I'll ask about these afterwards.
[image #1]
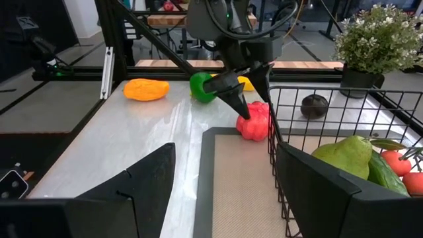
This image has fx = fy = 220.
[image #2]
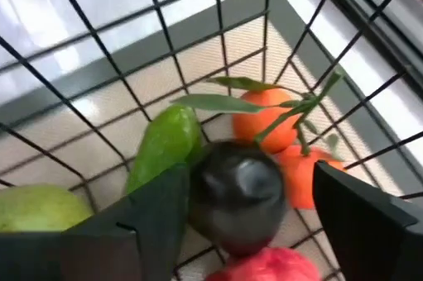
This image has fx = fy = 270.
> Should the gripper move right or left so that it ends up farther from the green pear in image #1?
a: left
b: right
a: left
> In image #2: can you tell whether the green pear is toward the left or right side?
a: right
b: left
b: left
